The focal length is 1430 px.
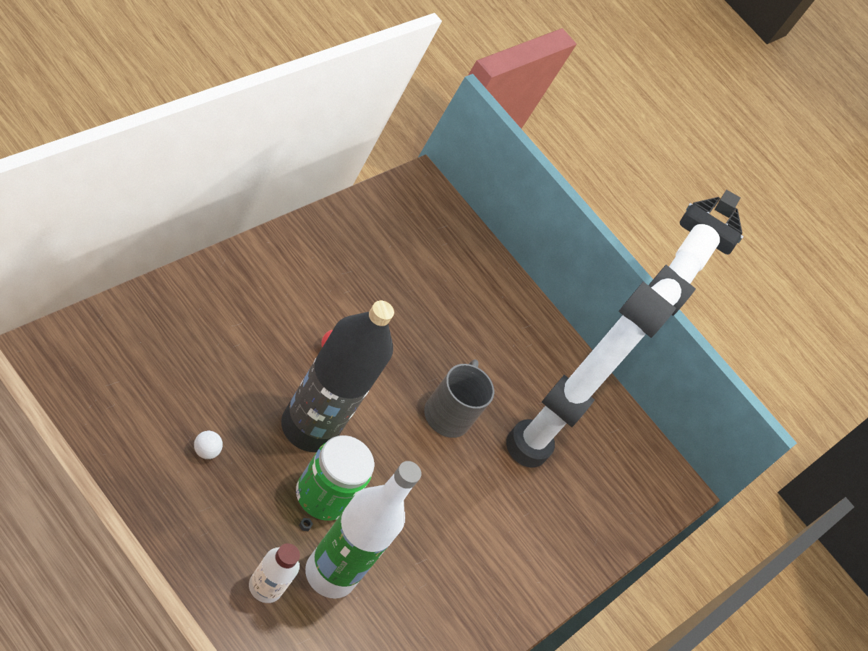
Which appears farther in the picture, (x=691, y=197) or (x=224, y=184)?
(x=691, y=197)

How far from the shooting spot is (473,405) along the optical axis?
7.360ft

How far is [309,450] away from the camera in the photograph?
2104 millimetres

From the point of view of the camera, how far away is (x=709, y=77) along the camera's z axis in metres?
4.620

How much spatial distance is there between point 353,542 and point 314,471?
0.519 feet

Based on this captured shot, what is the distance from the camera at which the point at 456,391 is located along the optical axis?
88.69 inches

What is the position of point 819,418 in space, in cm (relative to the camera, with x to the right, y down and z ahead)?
(105.8, 25.5, 393.1)

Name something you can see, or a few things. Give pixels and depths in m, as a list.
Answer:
- bottle (339, 377): 1.958 m

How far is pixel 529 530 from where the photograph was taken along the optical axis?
2.180 m

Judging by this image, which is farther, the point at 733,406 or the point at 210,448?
the point at 733,406

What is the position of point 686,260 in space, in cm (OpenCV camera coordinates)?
(39.2, -10.2, 223.0)

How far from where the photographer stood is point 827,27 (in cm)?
506.0

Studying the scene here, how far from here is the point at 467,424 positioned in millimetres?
2195

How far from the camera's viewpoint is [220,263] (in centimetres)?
223.7

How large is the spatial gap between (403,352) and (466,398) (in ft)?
0.410

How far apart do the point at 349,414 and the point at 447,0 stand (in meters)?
2.538

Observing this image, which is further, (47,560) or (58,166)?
(58,166)

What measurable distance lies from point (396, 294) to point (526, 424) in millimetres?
307
